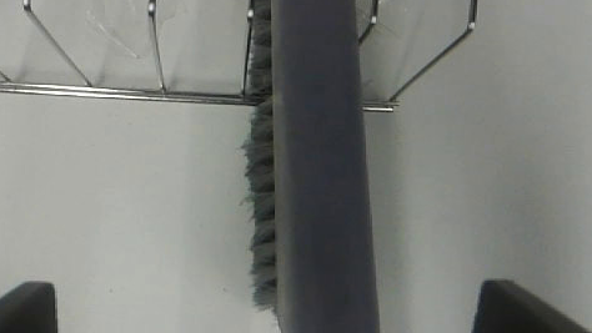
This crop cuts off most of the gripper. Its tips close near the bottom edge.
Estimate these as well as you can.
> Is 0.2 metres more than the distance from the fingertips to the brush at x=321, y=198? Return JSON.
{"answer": true}
